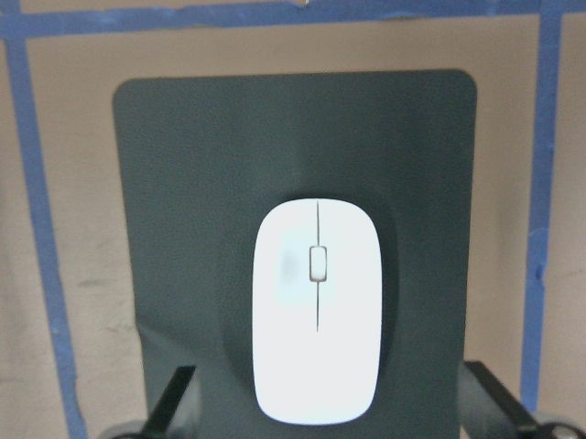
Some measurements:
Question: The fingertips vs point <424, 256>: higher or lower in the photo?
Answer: Lower.

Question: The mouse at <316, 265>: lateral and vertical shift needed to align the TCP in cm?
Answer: 0.3 cm left, then 3.4 cm up.

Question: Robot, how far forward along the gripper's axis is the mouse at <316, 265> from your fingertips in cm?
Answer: ~2.9 cm.

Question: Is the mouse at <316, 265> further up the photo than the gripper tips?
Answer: Yes.

